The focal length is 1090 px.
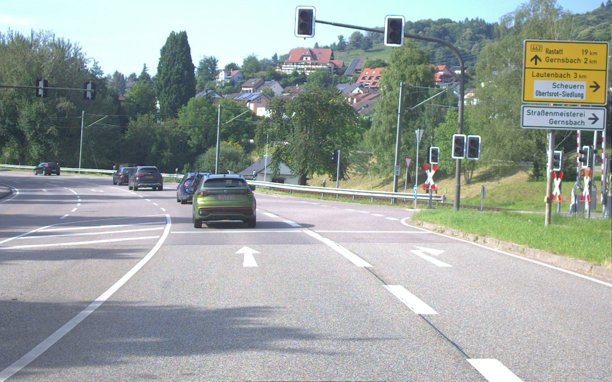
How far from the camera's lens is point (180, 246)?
859 inches

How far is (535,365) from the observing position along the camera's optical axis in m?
8.70

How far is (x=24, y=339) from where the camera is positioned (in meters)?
9.82

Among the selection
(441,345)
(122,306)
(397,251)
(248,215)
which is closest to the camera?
(441,345)

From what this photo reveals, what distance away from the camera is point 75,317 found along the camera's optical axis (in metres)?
11.4

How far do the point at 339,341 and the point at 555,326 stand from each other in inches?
98.9

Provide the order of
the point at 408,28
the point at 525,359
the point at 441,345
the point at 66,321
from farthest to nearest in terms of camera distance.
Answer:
the point at 408,28, the point at 66,321, the point at 441,345, the point at 525,359

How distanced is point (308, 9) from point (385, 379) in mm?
28061

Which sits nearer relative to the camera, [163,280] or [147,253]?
[163,280]

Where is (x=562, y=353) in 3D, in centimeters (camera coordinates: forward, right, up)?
(933, 221, -141)

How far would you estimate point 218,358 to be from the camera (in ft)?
29.0

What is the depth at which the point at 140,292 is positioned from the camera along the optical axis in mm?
13837

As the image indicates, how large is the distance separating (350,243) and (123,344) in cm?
1388

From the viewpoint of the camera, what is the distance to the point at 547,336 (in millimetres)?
10348

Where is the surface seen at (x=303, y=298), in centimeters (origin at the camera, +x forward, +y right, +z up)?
(1318, -1, -134)

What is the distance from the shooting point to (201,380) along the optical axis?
7.82 metres

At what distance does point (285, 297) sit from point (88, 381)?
5.55 metres

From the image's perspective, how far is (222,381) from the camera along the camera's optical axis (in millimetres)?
7892

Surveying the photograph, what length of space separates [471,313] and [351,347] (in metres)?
2.92

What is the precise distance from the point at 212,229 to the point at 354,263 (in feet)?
35.7

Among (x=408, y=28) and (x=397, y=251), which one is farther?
(x=408, y=28)

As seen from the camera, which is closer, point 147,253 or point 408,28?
point 147,253

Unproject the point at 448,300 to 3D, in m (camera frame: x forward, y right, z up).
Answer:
(13.04, 1.73, -1.35)
